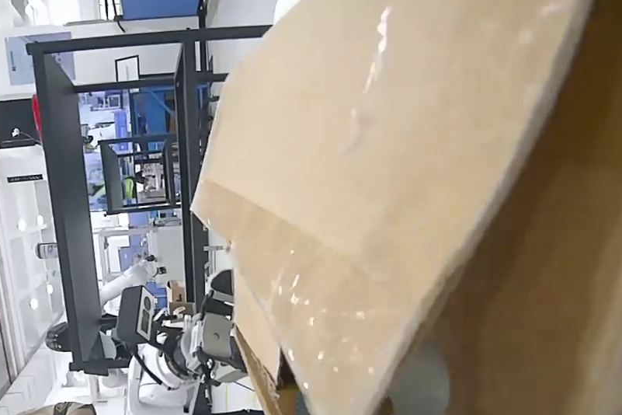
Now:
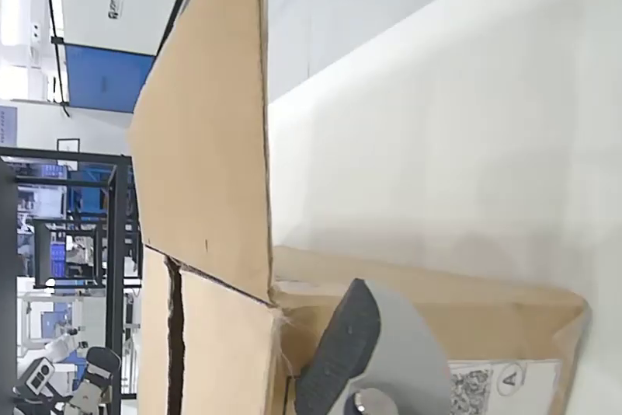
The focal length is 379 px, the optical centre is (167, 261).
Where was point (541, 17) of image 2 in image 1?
out of view
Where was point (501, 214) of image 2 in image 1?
out of view
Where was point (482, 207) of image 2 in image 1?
out of view
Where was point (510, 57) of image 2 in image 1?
out of view
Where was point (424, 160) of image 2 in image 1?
out of view
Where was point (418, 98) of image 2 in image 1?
out of view
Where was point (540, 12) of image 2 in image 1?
out of view
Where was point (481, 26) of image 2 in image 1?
out of view
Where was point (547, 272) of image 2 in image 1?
out of view
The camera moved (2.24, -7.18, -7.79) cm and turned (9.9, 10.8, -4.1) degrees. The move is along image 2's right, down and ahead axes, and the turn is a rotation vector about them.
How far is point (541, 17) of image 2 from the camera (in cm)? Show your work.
In image 1: out of view, so can't triangulate
Depth by eye ≈ 16.3 cm
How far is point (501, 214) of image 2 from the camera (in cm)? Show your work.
In image 1: out of view, so can't triangulate
Depth by eye ≈ 19.0 cm
